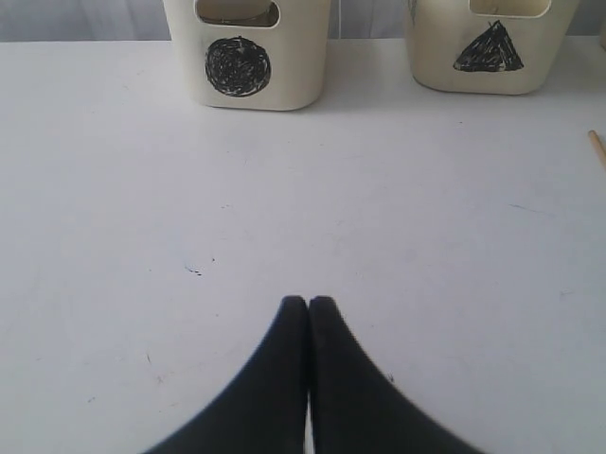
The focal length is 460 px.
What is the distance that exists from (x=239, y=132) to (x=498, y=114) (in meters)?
0.28

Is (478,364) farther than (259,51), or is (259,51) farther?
(259,51)

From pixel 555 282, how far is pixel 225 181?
0.878ft

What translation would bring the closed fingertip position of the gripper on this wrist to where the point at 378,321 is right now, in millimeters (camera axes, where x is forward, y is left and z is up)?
(178, -47, -42)

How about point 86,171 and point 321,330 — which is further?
point 86,171

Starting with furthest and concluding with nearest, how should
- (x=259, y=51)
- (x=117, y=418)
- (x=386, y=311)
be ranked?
1. (x=259, y=51)
2. (x=386, y=311)
3. (x=117, y=418)

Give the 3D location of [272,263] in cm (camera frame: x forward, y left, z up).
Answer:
(33.4, 2.1, -4.1)

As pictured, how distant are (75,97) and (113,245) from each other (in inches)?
10.32

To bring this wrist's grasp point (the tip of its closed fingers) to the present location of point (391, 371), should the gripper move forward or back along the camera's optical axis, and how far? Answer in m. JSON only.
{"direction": "forward", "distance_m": 0.151}

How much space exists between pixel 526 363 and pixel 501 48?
33.3 centimetres

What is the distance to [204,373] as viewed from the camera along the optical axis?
26.9cm

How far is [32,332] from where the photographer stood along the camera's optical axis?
0.29 meters

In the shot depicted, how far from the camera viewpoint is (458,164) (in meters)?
0.43

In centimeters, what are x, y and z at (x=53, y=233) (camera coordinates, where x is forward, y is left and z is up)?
(35.7, 18.8, -2.1)

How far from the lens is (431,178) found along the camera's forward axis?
41.8 centimetres

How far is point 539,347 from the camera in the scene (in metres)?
0.28

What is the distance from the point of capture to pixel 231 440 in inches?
2.40

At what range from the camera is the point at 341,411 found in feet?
0.23

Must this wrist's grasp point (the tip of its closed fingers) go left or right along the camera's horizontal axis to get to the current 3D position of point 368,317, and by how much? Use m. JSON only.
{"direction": "right", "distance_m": 0.041}

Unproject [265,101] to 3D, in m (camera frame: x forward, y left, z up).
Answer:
(0.493, 0.038, 0.110)

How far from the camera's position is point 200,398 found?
0.26 meters

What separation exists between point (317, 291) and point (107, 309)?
0.14 meters

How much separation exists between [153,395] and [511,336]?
0.21 meters

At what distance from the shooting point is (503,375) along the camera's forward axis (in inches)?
10.65

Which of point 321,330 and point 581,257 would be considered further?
point 581,257

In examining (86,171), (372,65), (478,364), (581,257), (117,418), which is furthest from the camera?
(372,65)

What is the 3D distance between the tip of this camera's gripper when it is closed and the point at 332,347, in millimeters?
31
